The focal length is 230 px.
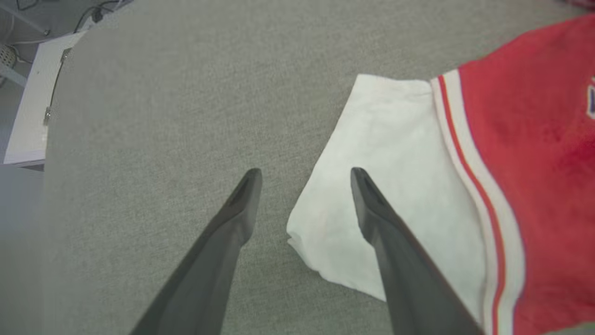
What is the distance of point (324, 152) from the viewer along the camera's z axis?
0.498 feet

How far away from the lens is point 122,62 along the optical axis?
0.711 ft

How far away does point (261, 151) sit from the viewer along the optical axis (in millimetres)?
162

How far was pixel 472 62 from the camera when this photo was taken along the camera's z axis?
5.87 inches

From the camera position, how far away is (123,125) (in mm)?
194

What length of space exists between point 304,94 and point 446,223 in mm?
125

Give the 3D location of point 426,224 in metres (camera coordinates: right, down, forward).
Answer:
(0.078, 0.039, 0.135)

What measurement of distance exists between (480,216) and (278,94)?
6.01 inches

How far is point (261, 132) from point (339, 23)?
107 millimetres

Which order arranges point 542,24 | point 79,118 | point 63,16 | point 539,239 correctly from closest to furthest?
point 539,239
point 542,24
point 79,118
point 63,16

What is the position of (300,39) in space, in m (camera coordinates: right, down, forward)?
(0.003, -0.096, 0.180)

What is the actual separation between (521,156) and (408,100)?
7.3 cm

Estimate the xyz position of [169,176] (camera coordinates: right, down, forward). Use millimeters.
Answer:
(-97, 13, 172)

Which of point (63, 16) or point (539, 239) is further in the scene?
point (63, 16)

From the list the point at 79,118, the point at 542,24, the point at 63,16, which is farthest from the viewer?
the point at 63,16

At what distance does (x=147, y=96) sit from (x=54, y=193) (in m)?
0.127

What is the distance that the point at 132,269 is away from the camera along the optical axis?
0.528ft

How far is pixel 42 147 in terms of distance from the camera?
17.75 inches

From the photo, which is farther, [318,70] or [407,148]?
[318,70]

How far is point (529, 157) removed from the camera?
129 mm

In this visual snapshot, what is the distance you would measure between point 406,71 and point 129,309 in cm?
25.9

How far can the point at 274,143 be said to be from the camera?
0.162 metres

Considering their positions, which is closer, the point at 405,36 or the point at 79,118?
the point at 405,36
